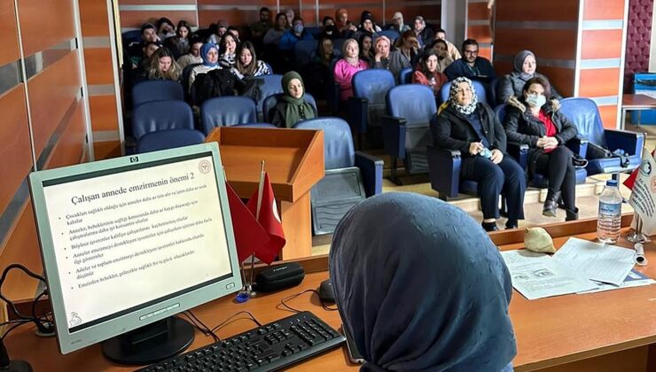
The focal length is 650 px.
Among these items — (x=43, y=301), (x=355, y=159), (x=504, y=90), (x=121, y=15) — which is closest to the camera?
(x=43, y=301)

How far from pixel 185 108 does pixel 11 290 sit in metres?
3.08

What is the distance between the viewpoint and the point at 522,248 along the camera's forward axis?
6.81 ft

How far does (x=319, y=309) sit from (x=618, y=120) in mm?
5123

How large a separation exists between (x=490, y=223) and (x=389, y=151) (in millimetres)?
1302

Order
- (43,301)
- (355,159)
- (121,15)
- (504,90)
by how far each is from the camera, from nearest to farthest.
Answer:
1. (43,301)
2. (355,159)
3. (504,90)
4. (121,15)

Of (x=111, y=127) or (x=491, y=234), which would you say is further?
(x=111, y=127)

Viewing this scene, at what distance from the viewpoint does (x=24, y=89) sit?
2377 millimetres

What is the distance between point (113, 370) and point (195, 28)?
9548 mm

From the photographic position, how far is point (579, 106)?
203 inches

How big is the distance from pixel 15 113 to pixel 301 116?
289 cm

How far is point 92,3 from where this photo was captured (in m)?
4.89

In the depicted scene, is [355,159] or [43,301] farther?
[355,159]

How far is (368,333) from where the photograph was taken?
0.94 m

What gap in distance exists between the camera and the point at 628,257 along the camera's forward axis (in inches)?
76.8

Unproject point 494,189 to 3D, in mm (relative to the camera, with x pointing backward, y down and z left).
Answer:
(-4352, 27, -1105)

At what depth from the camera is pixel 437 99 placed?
5.70 meters

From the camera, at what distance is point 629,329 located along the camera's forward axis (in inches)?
60.2

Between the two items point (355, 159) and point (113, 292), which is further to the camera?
point (355, 159)

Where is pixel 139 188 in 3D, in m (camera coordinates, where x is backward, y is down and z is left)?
(-1.45, 0.00, 0.42)

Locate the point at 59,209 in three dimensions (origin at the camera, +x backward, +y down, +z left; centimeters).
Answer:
(-132, 5, 54)

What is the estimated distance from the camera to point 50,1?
3.41 metres

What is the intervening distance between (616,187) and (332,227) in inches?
86.3
